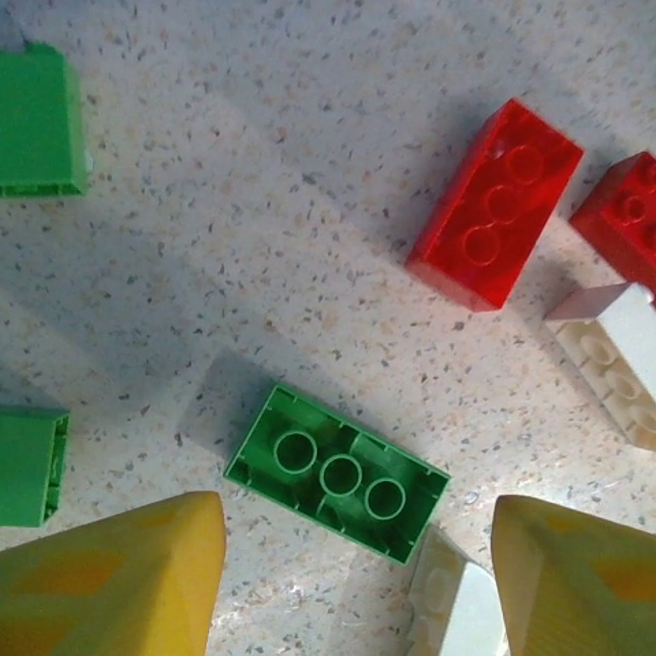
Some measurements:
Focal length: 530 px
Operator: A curtain drawn sideways across the camera's view hides the long white block at pixel [645, 371] sooner than the green brick at pixel [336, 472]. Was it drawn from the left or right?
a) right
b) left
Robot: a) right
Operator: To drop the long white block at pixel [645, 371] out of the shot soonest, which way should the camera pan, right or left?
a) right
b) left
Robot: b) left
Operator: From the camera's view, is it untrue that the white brick at pixel [458, 602] is not to the left of the green brick at pixel [336, 472]?
a) no
b) yes
Robot: a) no
Operator: Suppose I mirror this picture across its vertical axis. Would the white brick at pixel [458, 602] then appear on the left or right?
a) left
b) right
Robot: a) left
